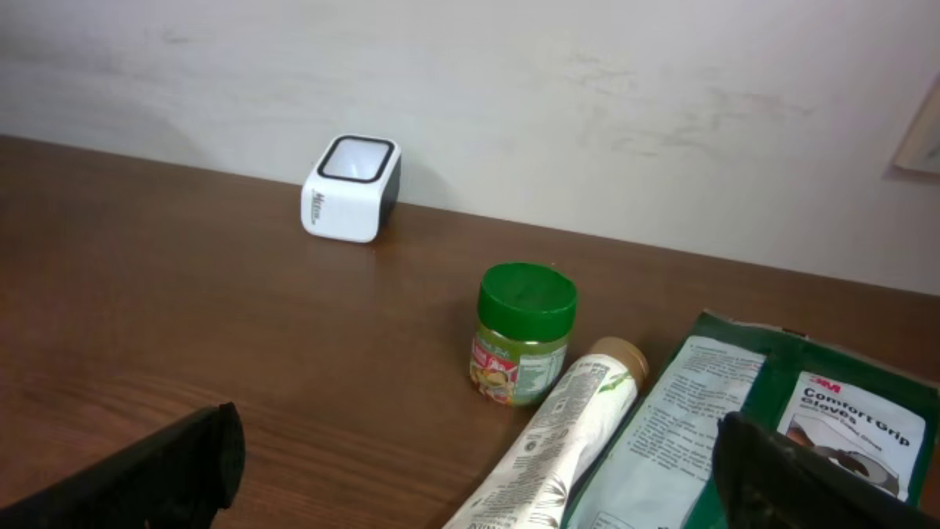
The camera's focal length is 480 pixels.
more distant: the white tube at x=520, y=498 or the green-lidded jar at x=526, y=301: green-lidded jar
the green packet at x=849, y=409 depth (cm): 27
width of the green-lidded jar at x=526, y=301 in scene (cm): 6
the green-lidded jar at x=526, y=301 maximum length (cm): 10
